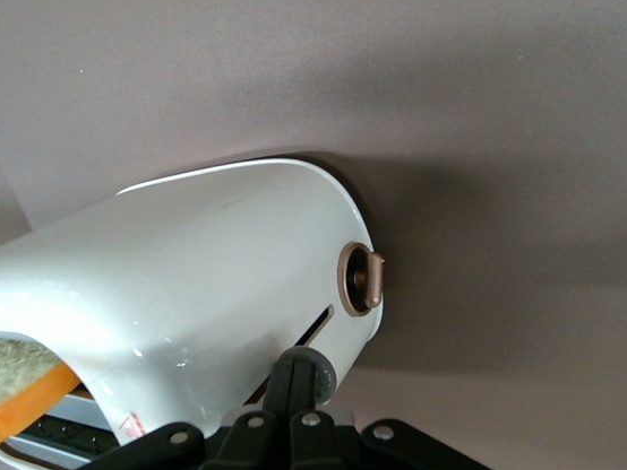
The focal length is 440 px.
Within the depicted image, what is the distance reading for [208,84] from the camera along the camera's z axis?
28.0 cm

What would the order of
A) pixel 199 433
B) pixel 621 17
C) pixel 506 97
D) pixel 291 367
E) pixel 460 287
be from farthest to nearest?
1. pixel 460 287
2. pixel 506 97
3. pixel 621 17
4. pixel 291 367
5. pixel 199 433

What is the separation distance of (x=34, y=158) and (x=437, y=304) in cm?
38.0

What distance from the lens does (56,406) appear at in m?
0.201

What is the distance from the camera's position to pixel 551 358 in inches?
9.65

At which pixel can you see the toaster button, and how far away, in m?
(312,372), 0.142 m

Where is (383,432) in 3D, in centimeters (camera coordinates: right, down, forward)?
(1.7, 4.8, 10.5)

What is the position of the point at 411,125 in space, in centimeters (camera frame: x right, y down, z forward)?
(5.2, -5.8, 22.9)

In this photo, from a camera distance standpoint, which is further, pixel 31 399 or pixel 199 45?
pixel 199 45

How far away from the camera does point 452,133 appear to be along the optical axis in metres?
0.221

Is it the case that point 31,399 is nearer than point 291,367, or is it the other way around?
point 291,367

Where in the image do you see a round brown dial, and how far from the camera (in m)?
(360, 279), 0.232 m

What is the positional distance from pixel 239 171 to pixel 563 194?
0.171 metres

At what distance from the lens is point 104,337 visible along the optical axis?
0.477 feet

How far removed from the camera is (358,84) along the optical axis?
0.768 feet

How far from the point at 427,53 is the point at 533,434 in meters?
0.239

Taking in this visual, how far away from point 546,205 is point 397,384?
0.164 meters

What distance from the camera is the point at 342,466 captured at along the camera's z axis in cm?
8.5

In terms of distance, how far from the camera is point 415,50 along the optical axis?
21.3 centimetres
